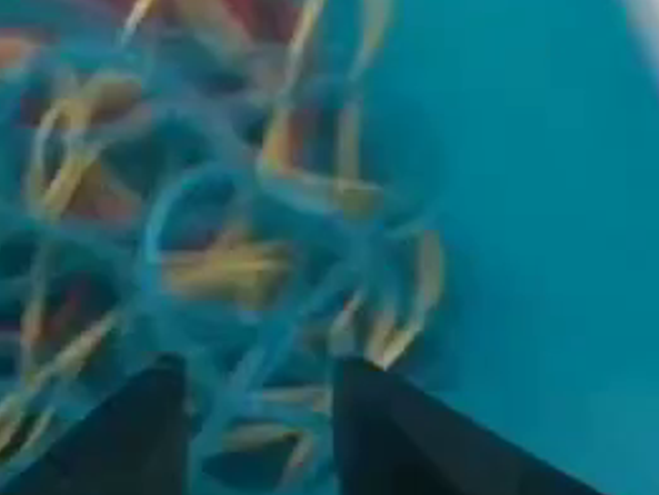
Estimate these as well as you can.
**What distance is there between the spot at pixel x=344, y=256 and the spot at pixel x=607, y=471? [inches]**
Roughly 3.0 in in a straight line.

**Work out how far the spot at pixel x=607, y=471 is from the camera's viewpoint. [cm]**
Around 18.3 cm.

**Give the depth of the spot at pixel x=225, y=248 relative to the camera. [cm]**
14.7 cm, roughly.

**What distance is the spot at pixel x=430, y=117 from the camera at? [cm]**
16.9 cm.

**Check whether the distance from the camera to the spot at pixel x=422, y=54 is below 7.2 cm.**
No

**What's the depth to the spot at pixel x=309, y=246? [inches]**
It's 6.1 in away.

